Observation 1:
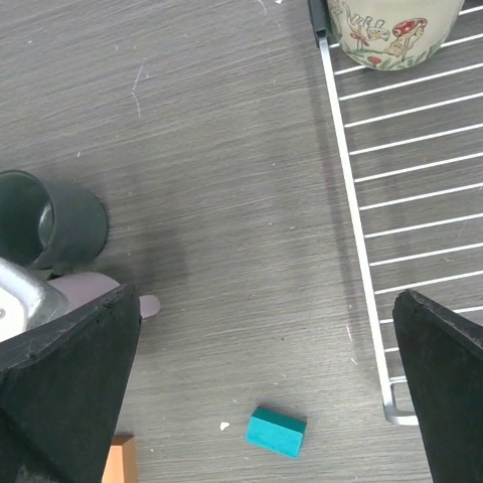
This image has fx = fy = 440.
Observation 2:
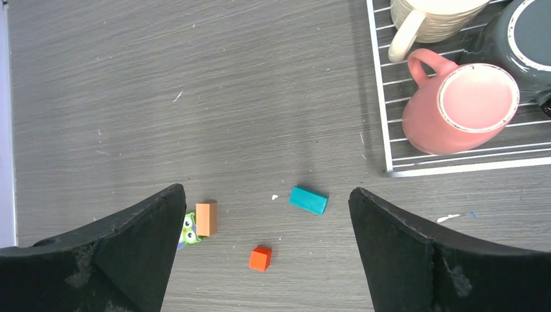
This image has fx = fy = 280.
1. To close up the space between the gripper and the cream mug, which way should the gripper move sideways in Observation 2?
right
